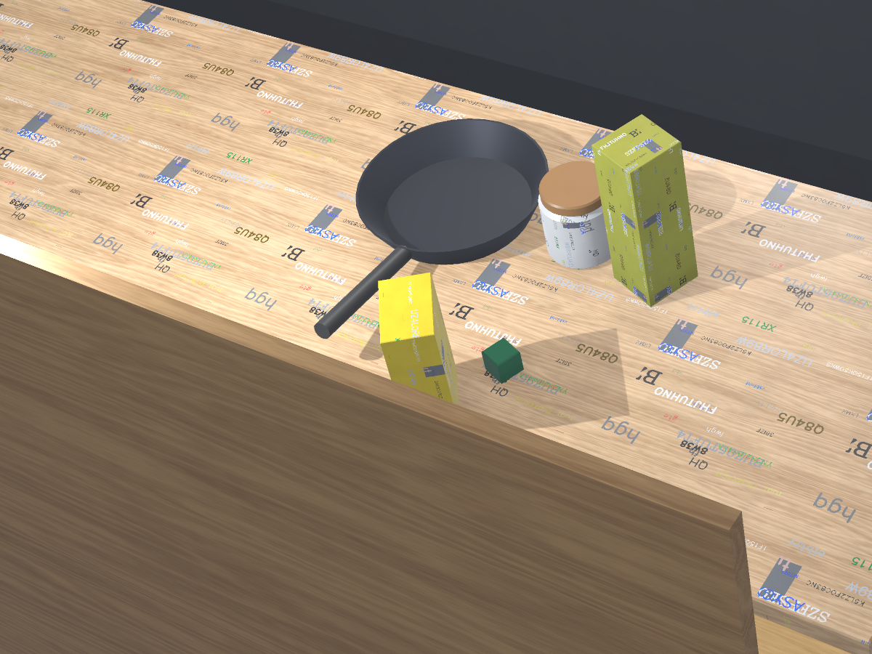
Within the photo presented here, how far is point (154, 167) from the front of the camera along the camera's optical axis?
2.59m

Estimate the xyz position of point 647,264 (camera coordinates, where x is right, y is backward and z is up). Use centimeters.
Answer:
(23.8, -219.5, 7.0)

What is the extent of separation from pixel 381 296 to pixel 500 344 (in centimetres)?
17.0

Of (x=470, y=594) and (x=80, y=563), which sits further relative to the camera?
(x=80, y=563)

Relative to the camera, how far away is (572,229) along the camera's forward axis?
225.3 cm

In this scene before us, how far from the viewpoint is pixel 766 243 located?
2278 mm

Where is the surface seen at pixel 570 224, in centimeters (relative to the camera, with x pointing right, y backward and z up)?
(15.5, -224.7, 11.8)

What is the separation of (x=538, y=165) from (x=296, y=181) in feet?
1.07

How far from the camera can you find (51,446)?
2067 millimetres

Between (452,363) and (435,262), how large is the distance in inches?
7.80

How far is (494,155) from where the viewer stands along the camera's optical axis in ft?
8.08

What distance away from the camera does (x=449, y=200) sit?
2.43m

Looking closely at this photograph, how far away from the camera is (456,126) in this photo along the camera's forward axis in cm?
246.8

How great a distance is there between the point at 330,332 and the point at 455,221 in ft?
0.88

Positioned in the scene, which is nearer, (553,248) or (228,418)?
(228,418)

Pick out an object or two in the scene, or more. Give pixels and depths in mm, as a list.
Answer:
- cube [502,360]: 2183 mm
- box [646,209]: 2142 mm

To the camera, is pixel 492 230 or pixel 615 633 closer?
pixel 615 633

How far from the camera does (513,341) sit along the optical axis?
2244 millimetres
